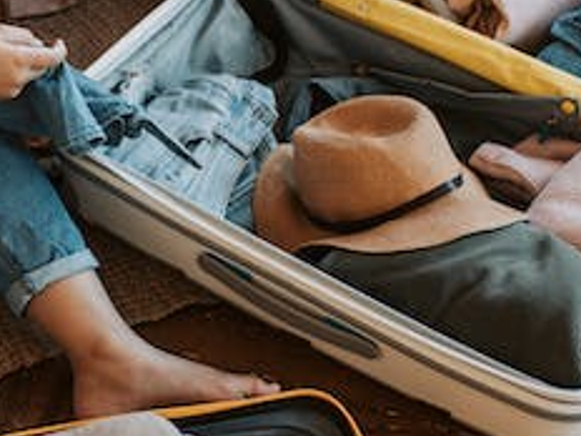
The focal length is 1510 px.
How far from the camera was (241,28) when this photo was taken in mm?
1499

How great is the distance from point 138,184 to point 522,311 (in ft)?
1.06

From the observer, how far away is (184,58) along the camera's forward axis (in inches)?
57.1

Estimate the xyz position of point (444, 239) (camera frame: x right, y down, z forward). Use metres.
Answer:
(0.12, 0.02, 1.24)

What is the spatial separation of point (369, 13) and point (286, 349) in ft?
1.11

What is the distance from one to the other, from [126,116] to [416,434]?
1.17 feet

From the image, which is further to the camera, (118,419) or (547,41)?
(547,41)

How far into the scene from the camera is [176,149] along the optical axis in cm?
133

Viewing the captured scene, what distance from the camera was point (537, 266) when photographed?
1216mm

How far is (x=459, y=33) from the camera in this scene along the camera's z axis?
4.69 feet

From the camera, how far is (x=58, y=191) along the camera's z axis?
136 centimetres

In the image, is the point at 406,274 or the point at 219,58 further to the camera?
the point at 219,58

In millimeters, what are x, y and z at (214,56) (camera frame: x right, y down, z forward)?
(-74, -157, 1476)

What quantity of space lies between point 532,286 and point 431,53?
32 centimetres

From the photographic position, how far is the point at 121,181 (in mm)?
1270

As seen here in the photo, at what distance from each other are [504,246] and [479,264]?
3cm

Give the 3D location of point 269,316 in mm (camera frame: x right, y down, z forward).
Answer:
(-19, 84, 1295)

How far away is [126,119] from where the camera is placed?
1.27 meters

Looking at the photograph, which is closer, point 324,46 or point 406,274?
point 406,274

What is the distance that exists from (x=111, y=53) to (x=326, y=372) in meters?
0.34

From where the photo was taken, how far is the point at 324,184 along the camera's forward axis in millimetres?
1257
